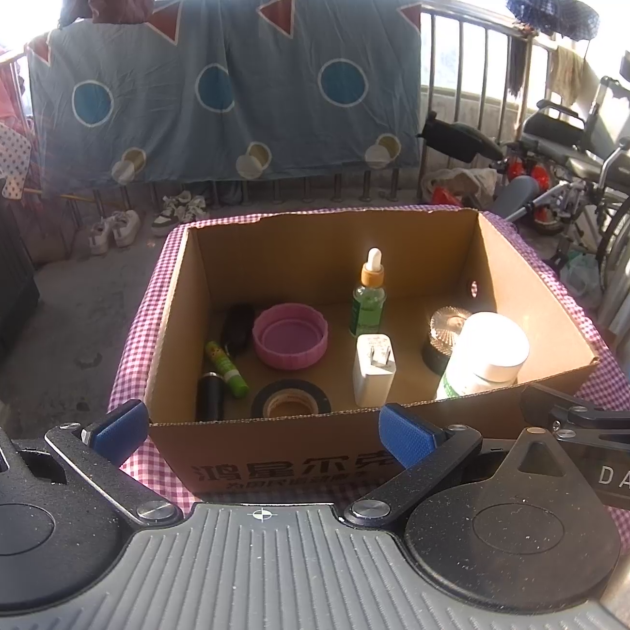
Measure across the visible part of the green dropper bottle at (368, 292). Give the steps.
Physical span: about 2.9 cm
Edge pixels: (353, 291), (385, 294)
Apparent span = sqrt((385 - 353)^2 + (294 - 291)^2) = 32 px
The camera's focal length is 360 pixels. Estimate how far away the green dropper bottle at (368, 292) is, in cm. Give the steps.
Depth = focal length * physical span / apparent span = 360 * 2.9 / 32 = 32.6 cm
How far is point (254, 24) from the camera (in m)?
1.06
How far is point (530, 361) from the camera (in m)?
0.25
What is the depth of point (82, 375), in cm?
94.2
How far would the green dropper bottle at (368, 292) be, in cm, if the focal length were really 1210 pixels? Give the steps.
Depth = focal length * physical span / apparent span = 1210 * 2.9 / 32 = 109.7 cm
